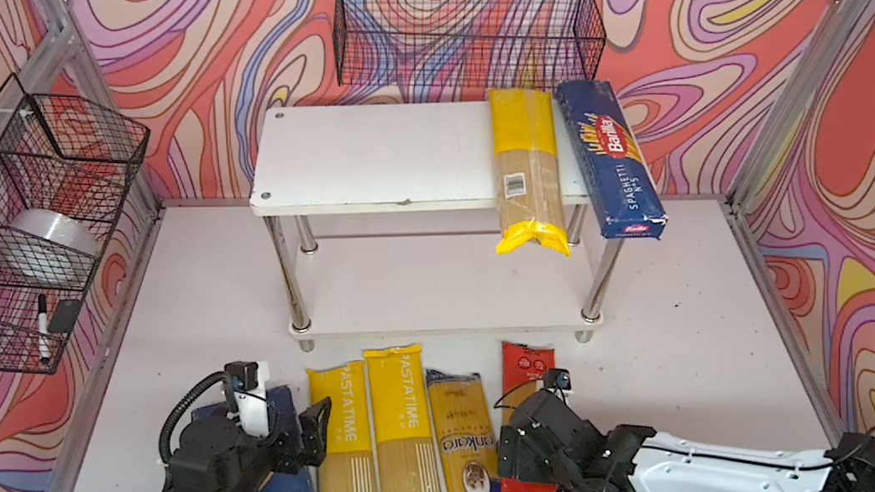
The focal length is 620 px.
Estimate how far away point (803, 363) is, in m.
1.06
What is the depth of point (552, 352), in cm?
101.3
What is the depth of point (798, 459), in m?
0.50
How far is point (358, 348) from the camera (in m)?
1.01
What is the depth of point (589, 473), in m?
0.65
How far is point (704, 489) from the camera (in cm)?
55.0
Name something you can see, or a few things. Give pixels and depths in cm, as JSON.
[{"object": "blue Barilla spaghetti bag", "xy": [625, 213], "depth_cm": 68.8}]
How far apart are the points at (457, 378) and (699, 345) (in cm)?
42.0
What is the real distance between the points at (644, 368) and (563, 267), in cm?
20.8
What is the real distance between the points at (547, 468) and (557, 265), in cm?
38.3
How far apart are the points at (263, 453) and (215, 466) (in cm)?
10.7
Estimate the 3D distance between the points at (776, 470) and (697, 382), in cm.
50.7
